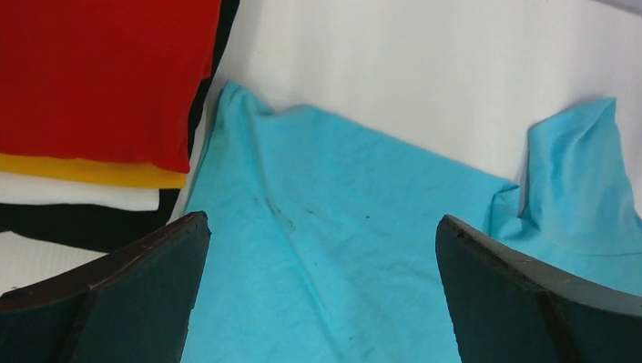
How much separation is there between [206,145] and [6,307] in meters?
0.25

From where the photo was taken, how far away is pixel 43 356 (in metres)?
0.06

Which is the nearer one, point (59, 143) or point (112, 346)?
point (112, 346)

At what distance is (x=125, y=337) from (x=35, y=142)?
0.526ft

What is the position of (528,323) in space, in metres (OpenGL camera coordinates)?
(0.043, -0.030, -0.082)

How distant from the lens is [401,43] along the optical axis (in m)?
0.36

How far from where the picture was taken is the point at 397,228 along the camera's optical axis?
35.6cm

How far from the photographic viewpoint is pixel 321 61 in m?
0.33

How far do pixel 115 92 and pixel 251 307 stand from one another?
19.6 centimetres

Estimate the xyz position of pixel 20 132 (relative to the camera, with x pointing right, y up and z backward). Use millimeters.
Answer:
(-152, 25, -195)

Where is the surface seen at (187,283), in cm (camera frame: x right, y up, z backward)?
(-4.4, -3.3, -12.9)

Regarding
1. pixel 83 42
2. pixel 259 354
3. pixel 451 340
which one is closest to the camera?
pixel 83 42

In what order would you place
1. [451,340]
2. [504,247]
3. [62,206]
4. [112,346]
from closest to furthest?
[112,346]
[504,247]
[62,206]
[451,340]

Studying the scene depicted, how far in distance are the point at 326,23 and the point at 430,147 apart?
0.480ft

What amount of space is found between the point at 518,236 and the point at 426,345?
140 mm

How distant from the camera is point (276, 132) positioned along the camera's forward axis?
1.055 ft

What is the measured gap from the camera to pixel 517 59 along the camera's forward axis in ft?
1.29

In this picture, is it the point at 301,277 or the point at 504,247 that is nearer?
the point at 504,247

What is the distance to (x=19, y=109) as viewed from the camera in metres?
0.19

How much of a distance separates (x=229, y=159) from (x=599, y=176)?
1.285 ft

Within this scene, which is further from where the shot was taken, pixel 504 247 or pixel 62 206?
pixel 62 206

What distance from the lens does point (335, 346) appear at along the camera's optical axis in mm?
341

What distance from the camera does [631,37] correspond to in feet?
1.44
